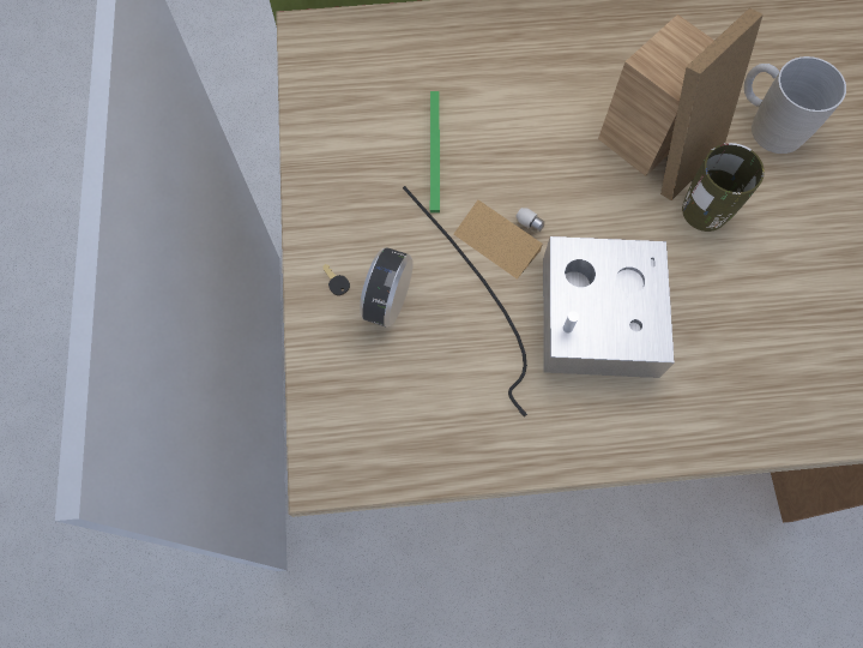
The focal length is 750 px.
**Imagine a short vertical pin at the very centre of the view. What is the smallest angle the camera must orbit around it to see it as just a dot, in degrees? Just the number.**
21

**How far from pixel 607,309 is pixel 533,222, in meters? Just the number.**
0.149

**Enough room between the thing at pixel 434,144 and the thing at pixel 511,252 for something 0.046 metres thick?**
No

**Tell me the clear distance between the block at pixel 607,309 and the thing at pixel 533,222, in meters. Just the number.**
0.031

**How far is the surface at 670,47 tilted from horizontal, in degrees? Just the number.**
0

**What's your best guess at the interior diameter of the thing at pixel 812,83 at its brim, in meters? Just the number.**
0.074

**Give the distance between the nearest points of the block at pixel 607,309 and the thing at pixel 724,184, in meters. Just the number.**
0.067

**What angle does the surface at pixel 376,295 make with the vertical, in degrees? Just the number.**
53

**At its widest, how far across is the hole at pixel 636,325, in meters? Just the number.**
0.014

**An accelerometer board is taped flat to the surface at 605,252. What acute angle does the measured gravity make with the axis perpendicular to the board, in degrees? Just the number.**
0

